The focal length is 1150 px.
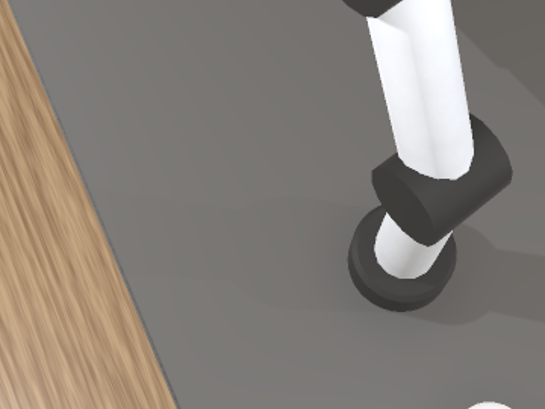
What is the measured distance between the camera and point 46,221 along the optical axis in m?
1.87

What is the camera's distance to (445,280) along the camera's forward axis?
88.0 cm

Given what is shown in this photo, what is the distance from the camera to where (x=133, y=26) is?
38.54 inches

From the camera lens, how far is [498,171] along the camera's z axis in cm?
72.8
